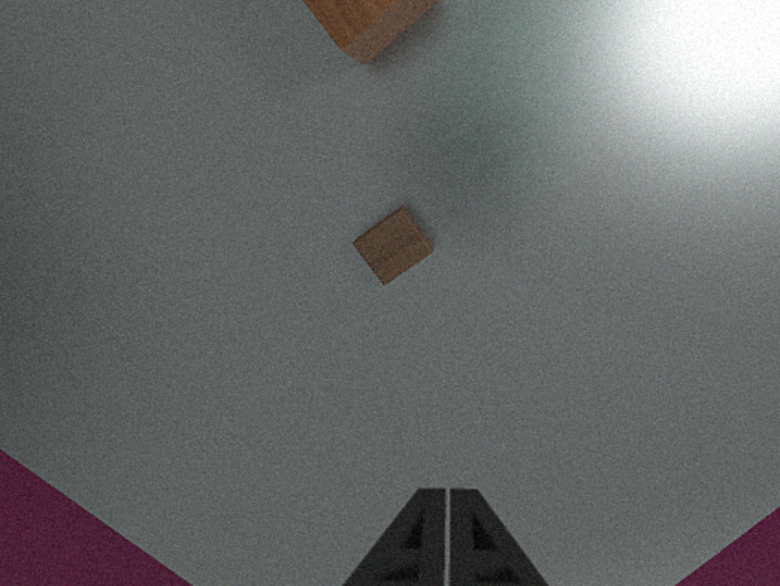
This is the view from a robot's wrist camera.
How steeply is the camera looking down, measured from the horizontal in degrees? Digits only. 72
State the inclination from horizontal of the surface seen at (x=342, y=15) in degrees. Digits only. 0
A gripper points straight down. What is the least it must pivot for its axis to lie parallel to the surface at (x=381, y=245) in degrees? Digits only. 90
